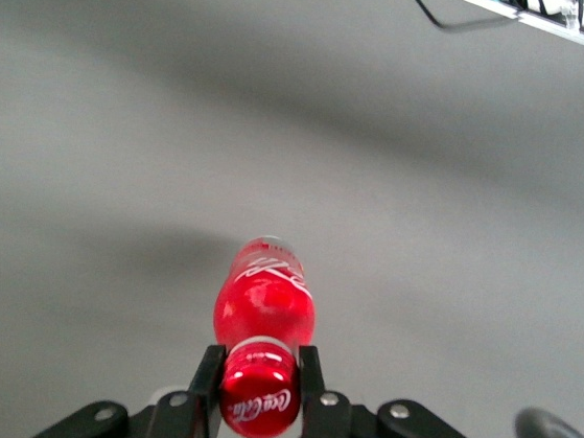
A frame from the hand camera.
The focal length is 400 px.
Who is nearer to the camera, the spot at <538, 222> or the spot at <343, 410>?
Comparing the spot at <538, 222> with the spot at <343, 410>, the nearer to the camera is the spot at <343, 410>.
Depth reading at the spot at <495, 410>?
The picture puts the spot at <495, 410> at a depth of 53.4 centimeters.
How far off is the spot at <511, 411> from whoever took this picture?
The distance from the camera to the spot at <511, 411> is 53.6 centimeters.
